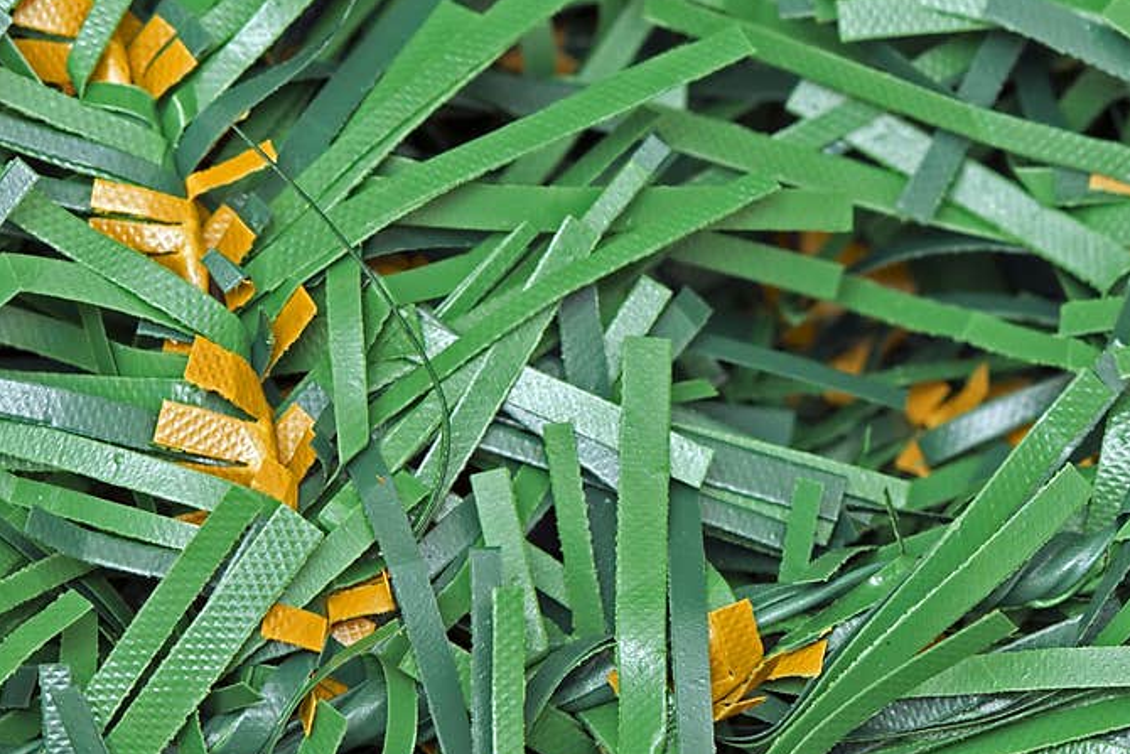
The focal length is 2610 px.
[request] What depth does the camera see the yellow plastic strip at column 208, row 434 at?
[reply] The yellow plastic strip at column 208, row 434 sits about 30.4 centimeters away.
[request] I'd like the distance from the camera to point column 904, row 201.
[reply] Roughly 32.9 centimeters from the viewpoint.
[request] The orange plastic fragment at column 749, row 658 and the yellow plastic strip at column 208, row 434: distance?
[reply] Straight line: 6.8 centimeters.
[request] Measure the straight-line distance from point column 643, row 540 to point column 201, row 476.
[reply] Somewhere around 5.2 centimeters.
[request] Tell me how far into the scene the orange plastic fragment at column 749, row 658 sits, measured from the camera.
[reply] I'd say 30.3 centimeters.
